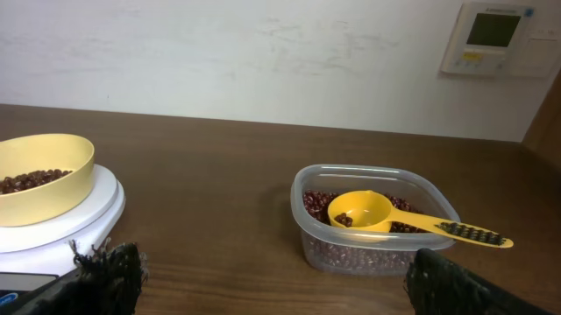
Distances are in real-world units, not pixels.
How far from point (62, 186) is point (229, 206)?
0.181 meters

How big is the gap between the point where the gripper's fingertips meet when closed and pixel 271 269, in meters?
0.218

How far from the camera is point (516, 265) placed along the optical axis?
1.065 feet

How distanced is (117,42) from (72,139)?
30.8cm

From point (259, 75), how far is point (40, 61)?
17.43 inches

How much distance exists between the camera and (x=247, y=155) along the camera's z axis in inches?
19.69

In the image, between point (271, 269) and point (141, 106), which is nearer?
point (271, 269)

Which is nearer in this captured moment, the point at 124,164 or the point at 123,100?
the point at 124,164

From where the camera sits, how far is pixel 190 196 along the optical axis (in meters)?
0.390

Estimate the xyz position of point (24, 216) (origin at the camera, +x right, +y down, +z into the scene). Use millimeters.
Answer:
(-233, 55, 259)

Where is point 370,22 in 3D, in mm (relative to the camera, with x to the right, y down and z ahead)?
(171, -250, 524)

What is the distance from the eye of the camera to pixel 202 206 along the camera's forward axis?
1.227 feet

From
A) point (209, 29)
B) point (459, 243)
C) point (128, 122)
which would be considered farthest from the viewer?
point (128, 122)

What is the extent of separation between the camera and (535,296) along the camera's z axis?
291mm

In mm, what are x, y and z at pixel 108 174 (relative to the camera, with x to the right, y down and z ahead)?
(-212, 22, 353)

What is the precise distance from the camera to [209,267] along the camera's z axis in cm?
29.2

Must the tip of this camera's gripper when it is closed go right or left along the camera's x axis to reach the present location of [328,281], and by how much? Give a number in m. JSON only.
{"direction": "right", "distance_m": 0.051}

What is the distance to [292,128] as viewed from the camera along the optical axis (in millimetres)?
619

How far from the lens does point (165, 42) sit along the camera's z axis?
1.799 feet

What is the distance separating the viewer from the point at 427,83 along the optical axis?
0.581 meters

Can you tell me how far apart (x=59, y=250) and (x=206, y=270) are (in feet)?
0.455

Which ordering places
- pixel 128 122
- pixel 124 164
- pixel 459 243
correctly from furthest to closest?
1. pixel 128 122
2. pixel 124 164
3. pixel 459 243

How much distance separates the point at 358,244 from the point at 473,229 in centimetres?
9.9

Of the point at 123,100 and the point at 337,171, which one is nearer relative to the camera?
the point at 337,171

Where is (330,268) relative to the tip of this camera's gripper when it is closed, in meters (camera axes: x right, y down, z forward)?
(0.054, 0.078, 0.193)

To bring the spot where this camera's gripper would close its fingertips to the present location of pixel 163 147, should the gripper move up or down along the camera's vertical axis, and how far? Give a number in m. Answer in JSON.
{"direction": "up", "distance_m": 0.052}

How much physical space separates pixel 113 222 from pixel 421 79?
1.937 feet
